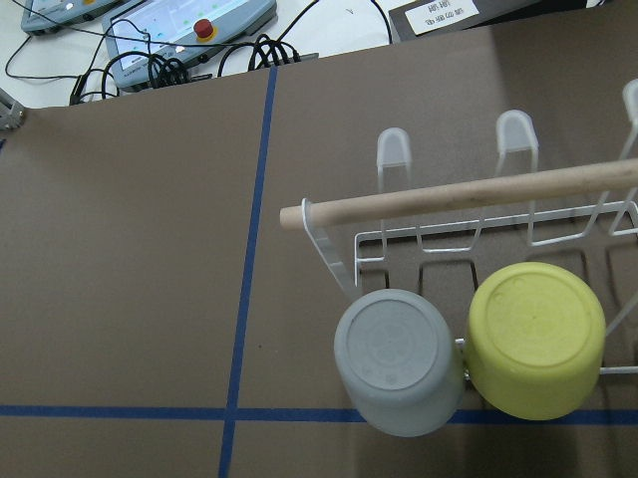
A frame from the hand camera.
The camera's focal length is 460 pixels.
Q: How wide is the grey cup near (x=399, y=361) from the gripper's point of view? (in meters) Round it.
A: approx. 0.06 meters
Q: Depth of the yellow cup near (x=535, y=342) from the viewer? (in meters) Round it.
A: approx. 0.20 meters
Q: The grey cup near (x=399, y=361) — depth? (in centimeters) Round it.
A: approx. 22 centimeters
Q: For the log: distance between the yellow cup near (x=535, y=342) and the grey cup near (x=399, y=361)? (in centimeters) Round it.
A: approx. 6 centimeters
